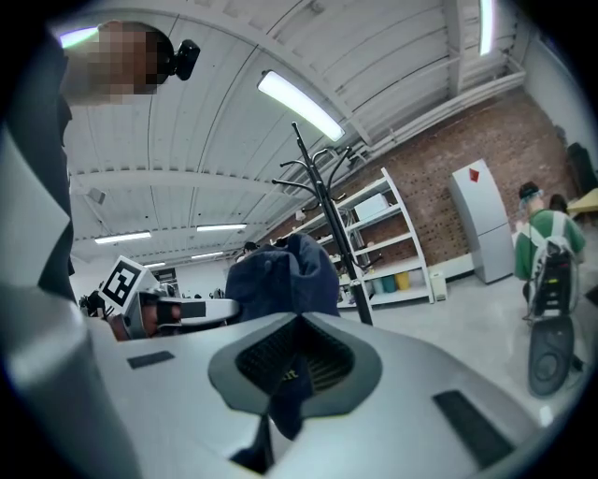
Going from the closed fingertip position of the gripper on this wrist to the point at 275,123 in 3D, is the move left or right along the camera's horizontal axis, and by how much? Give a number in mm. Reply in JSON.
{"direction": "left", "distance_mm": 287}

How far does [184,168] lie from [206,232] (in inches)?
96.35

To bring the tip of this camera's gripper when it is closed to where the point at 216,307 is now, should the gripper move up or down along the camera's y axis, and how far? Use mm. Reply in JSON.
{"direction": "down", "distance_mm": 30}

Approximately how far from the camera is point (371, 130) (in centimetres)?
195.5

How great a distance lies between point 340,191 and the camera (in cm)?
277.0

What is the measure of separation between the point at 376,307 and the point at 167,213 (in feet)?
13.94

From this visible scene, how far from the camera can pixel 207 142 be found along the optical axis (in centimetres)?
137.5

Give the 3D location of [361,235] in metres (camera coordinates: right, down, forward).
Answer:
(1.184, -0.109, 2.545)

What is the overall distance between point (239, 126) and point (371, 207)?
2.04 m

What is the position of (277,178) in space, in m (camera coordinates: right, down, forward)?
(-0.406, -1.251, 2.670)

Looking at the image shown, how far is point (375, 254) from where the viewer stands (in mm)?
2394

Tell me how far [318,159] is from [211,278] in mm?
4731

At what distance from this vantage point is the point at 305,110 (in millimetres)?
1116

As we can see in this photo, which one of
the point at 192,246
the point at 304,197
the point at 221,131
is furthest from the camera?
the point at 192,246

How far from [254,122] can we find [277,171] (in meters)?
1.12

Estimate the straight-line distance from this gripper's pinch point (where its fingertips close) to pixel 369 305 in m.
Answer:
2.37

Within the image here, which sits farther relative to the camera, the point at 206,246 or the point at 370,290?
the point at 206,246

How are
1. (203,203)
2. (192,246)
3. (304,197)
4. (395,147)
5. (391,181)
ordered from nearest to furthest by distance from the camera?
(391,181) → (395,147) → (203,203) → (304,197) → (192,246)

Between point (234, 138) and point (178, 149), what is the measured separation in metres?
0.72

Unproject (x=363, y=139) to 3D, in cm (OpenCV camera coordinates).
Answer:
(110.1, -172.6, 199.6)

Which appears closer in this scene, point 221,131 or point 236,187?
point 221,131

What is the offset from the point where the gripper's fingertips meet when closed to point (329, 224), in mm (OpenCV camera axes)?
(141, -126, 494)

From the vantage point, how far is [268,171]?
239.1 centimetres

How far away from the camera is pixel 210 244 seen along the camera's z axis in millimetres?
4475

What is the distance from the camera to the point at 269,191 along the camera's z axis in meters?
2.70

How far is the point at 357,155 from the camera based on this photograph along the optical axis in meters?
2.09

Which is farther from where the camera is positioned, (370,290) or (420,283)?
(370,290)
